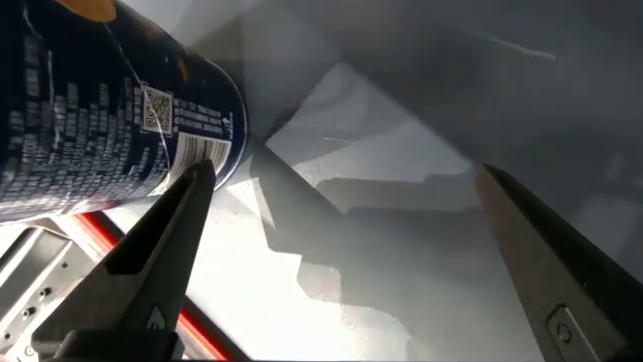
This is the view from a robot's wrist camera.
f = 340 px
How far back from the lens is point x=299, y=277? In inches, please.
6.9 inches
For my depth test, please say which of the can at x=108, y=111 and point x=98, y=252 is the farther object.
point x=98, y=252
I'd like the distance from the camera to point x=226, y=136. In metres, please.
0.145 metres
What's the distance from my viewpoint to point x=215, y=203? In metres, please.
0.184 metres
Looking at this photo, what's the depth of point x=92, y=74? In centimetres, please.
8.1 centimetres
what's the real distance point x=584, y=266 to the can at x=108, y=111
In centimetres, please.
11.9 centimetres
